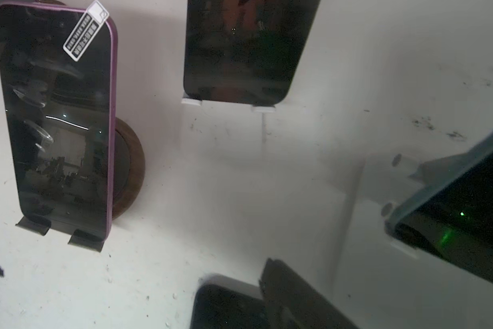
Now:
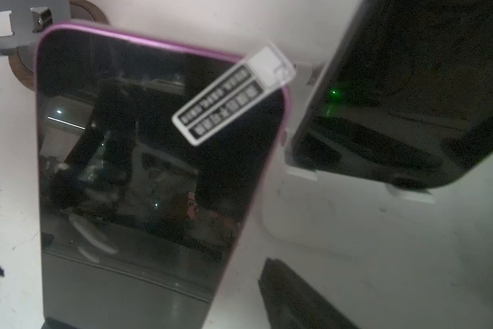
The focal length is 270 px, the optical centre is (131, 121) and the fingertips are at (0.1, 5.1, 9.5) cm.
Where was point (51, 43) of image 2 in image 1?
[0, 15]
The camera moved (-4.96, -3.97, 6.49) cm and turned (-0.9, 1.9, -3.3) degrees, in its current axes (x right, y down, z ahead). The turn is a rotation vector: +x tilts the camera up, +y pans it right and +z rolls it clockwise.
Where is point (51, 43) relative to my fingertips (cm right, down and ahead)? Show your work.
Match in image 1: (0, 15)
Lens distortion: small
With the camera's turn undone = (0, 15) rotated by (0.9, -1.9, 3.3) degrees = (-6, 0)
Disparity in x = -6 - 51 = -57 px
Pixels from centre = -6 - 131 = -137 px
Depth = (focal length × move right - pixels from centre × move ahead) / disparity = (270 × (-4.96) - (-137) × 6.49) / (-57) = (-1339.2 - (-889.13)) / (-57) = -450.07 / (-57) = 7.9 cm
Right of the camera ≈ -2.3 cm
Down from the camera ≈ -2.1 cm
From the fingertips = (right, down, depth) - fingertips = (-2.3, -2.1, 7.9) - (0.1, 5.1, 9.5) = (-2.4, -7.2, -1.6) cm
Would the fingertips close on that exact spot? no
